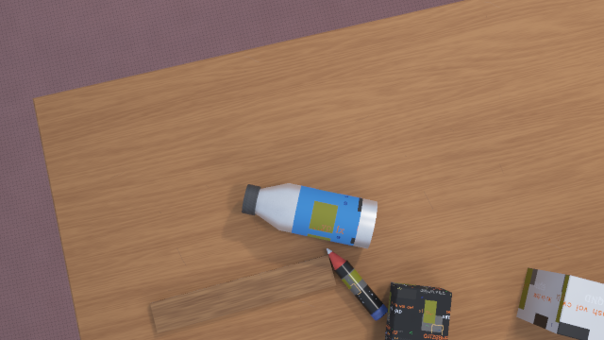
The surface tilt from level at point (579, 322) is 0 deg.
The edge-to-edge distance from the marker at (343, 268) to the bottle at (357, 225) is 1.1 centimetres.
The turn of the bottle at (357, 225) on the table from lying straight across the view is 12 deg.
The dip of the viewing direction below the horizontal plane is 85 deg.
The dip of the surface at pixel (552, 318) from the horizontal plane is 90 deg.
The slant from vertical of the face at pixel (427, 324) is 90 deg.
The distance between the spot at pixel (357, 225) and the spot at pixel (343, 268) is 5.5 centimetres.
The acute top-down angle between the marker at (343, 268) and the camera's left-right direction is 50 deg.
